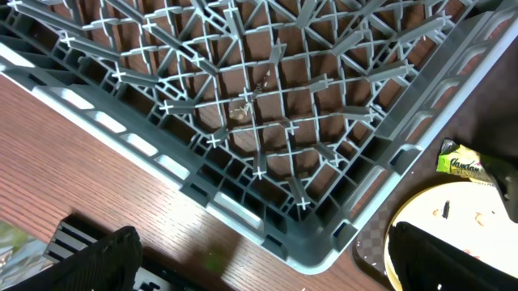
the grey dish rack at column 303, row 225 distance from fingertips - 25 centimetres.
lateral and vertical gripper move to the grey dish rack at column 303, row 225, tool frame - 5 centimetres to the right, then 16 centimetres down.
